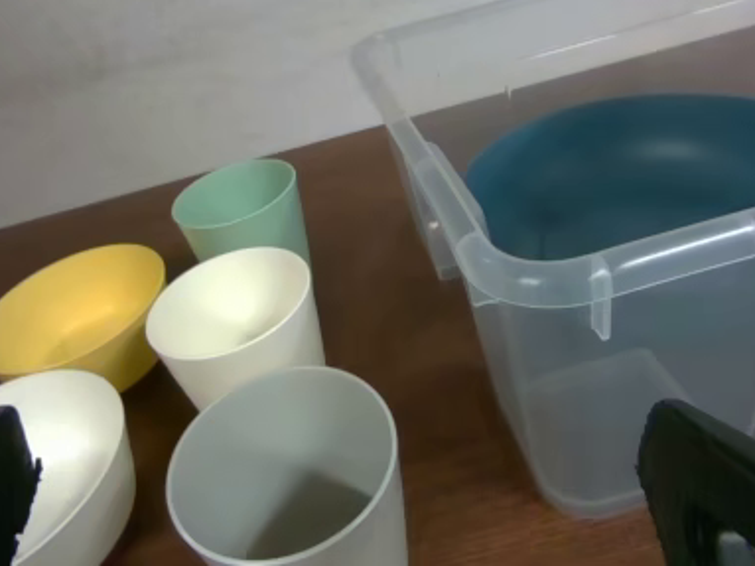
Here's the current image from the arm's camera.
[request] Quick one: is the yellow bowl at pixel column 62, row 322 leftward of the tool tip? Answer in JSON.
[reply] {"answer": true}
[request] If we only count the gripper's forward direction, how far is the mint cup at pixel column 259, row 221 from the fingertips, in centimetres? No need to be exact. Answer in JSON.
[reply] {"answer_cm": 24}
[request] How far left or right of the fingertips is the white bowl at pixel column 68, row 401, in centimetres? No need to be exact. Answer in JSON. Use signs: + is right.
[reply] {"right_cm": -14}
[request] The white bowl at pixel column 68, row 401: how far in front of the fingers, along the direction the hand points, in centimetres? No need to be exact. Answer in JSON.
[reply] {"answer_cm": 18}
[request] Need the left-right offset of the mint cup at pixel column 259, row 221 wrt the fingertips. Use centimetres. No need to be exact. Answer in JSON. Use signs: + is right.
[reply] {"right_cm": -4}
[request] If we only count the gripper's forward direction, how far is the yellow bowl at pixel column 62, row 322 from the fingertips, in centimetres? No need to be exact. Answer in JSON.
[reply] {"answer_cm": 28}
